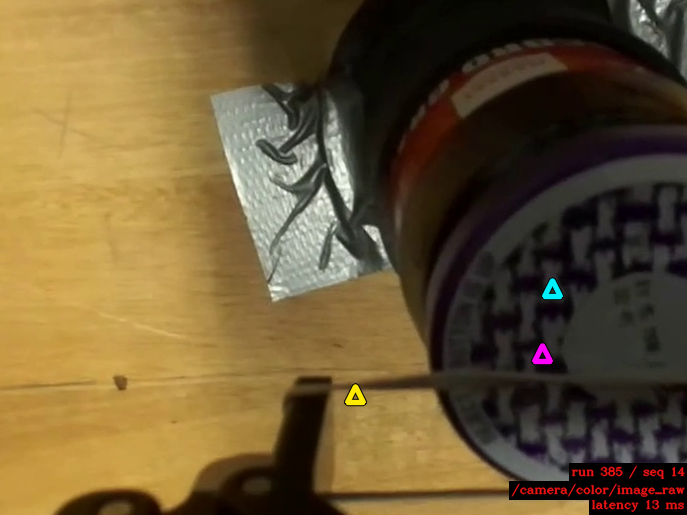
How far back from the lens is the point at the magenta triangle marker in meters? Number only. 0.13
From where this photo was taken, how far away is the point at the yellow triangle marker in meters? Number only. 0.29
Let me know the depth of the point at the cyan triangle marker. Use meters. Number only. 0.12
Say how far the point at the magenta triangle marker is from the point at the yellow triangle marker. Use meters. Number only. 0.16
